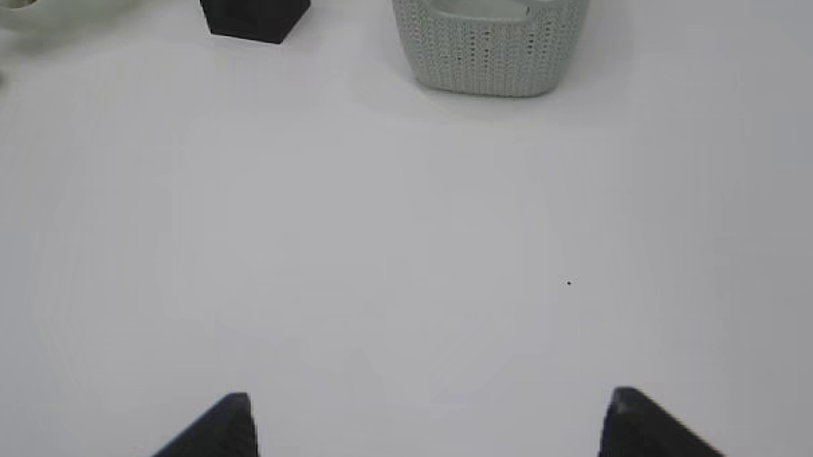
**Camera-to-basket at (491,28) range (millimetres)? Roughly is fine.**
468 mm

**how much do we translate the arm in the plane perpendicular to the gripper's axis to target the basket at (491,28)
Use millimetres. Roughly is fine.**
Right 54 mm, up 37 mm

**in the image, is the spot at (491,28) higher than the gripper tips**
Yes

